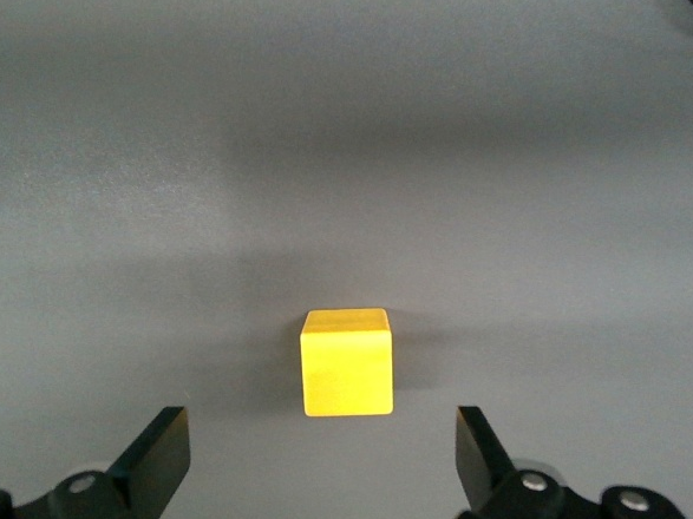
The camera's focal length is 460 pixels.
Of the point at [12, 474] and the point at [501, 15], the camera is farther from the point at [12, 474].
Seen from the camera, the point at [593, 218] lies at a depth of 0.29 m.
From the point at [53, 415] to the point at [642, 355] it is 0.40 m.
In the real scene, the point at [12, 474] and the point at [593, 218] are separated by 0.43 m, point to point.
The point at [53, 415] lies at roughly 0.31 m from the camera.
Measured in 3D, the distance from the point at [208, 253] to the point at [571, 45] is 0.26 m.
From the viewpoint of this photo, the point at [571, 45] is 0.27 m away.
